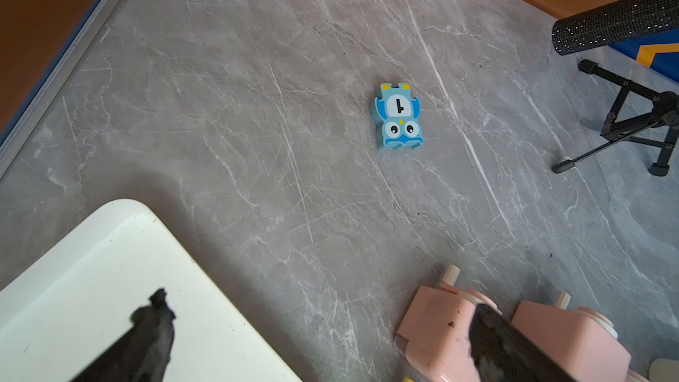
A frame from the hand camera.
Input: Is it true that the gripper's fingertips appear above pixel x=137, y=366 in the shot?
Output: Yes.
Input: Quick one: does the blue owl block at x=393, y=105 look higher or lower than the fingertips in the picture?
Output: Higher.
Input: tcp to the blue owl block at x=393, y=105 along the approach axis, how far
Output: 0.262 metres.
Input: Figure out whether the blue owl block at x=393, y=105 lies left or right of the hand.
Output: Right.
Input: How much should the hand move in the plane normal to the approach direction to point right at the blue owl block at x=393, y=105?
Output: 0.076 metres right and 0.027 metres down.
